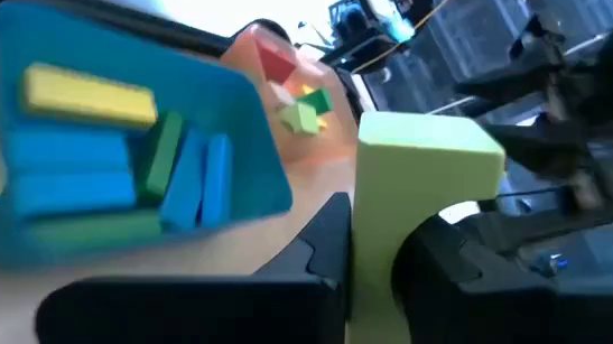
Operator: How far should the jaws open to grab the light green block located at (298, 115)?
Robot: Something like 36mm.
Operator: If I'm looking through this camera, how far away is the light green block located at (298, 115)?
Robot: About 338mm from the camera.
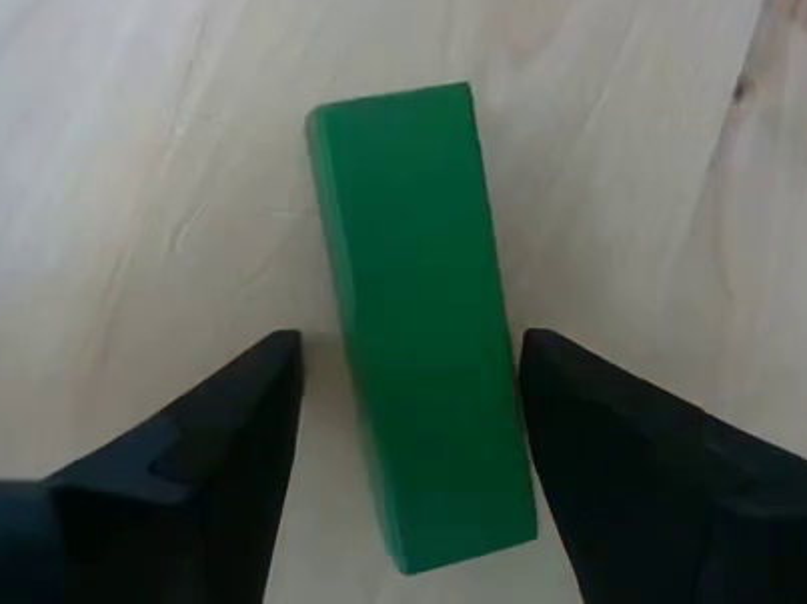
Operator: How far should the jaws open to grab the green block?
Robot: Something like 24mm.
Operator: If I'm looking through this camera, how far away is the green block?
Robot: About 94mm from the camera.
